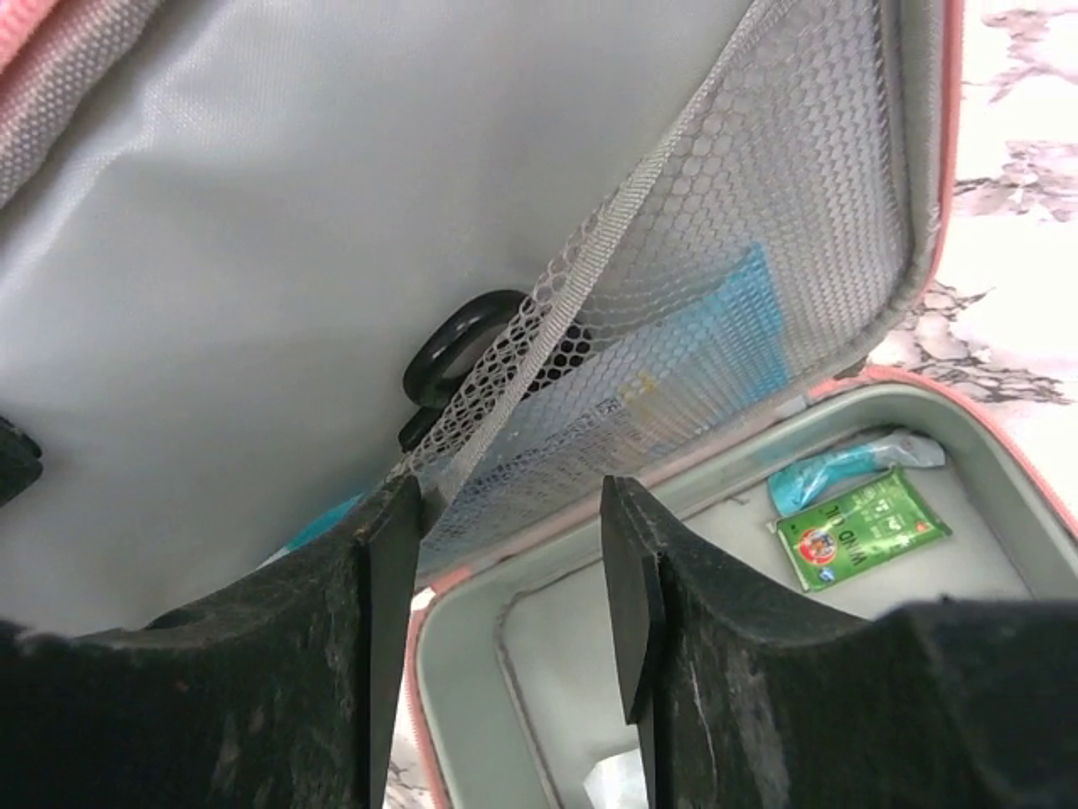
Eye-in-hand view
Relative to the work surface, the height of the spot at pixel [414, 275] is twenty-five centimetres.
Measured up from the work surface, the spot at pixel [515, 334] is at twenty-three centimetres.
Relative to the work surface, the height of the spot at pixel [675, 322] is nineteen centimetres.
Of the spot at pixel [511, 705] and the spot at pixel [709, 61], the spot at pixel [511, 705] is lower.
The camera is thirty-four centimetres above the work surface.
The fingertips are twenty centimetres off the work surface.
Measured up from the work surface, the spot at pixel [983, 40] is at zero centimetres.
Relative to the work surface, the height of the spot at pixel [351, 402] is twenty-four centimetres.
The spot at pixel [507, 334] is twenty-three centimetres above the work surface.
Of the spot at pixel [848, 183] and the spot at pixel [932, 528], the spot at pixel [848, 183] is higher.
